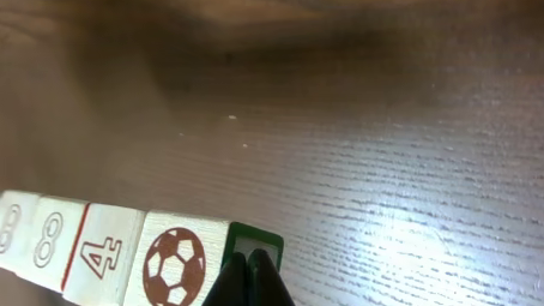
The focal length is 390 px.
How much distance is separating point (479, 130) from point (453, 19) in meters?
0.045

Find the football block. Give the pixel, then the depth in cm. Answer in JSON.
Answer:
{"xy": [173, 268], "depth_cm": 11.3}

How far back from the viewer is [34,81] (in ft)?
1.097

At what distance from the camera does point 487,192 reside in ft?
0.537

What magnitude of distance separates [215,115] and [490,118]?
5.49 inches

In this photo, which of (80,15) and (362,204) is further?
(80,15)

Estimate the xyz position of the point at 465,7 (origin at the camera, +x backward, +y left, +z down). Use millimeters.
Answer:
(-154, -74, -56)

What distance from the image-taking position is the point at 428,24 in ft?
0.531

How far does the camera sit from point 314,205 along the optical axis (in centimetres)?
20.7

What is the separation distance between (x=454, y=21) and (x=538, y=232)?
0.087 m

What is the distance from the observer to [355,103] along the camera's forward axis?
185mm

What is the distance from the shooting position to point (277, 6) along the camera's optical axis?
0.195m

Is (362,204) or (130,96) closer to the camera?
(362,204)

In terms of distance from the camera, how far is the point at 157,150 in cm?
26.3

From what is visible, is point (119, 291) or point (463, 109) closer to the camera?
point (119, 291)

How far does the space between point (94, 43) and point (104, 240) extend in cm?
20.0

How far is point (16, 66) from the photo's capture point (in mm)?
349

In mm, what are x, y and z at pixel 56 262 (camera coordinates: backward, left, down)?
(-141, 81, 41)
